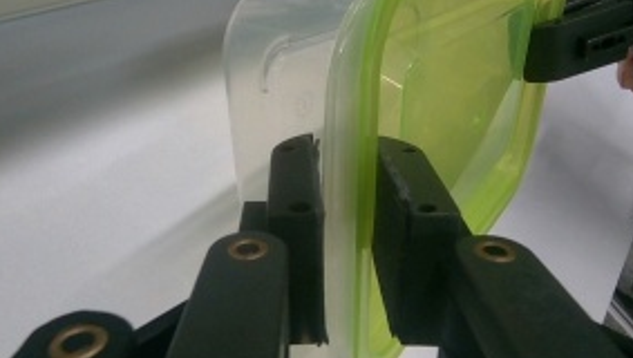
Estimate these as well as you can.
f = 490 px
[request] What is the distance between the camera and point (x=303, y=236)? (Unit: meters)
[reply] The distance between the lens and point (x=303, y=236) is 0.082m.
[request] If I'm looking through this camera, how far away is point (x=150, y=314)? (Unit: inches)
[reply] Point (x=150, y=314) has a depth from the camera of 5.7in.
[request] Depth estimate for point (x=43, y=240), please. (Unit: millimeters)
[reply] The z-distance from the camera to point (x=43, y=240) is 141mm.
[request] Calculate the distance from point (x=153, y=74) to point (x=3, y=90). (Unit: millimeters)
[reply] distance from point (x=153, y=74) to point (x=3, y=90) is roughly 52mm
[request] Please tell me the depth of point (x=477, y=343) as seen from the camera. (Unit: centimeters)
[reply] The distance between the lens and point (x=477, y=343) is 6.9cm.
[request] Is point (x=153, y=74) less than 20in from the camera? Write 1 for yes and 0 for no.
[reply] 1
